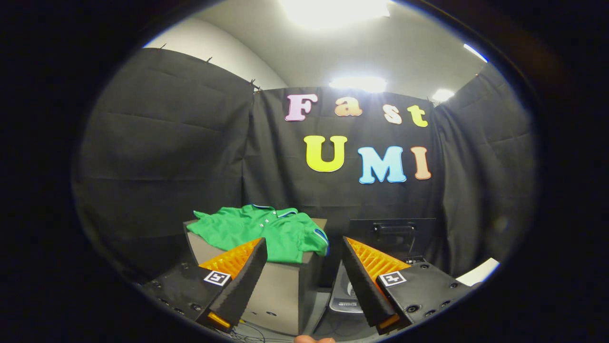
### distance from camera to the grey box located at <285, 290> in centimeters?
24 centimeters

### Depth ordering question: the handle located at <395, 227> in front of point <284, 158> relative to the camera?
yes

### Where along the depth axis is point <312, 241>, counting from the camera in centimeters?
30 centimeters

### What's the straight distance from point <312, 241> over to the grey box located at <285, 290> in centimeters?
15 centimeters

### What's the distance to point <251, 136> from the camera position in centimeters?
114 centimeters

### In this picture, how far from the camera is point <178, 180> in centimeters?
67 centimeters

### Quick one: depth of point <422, 224> in centimeters?
45 centimeters

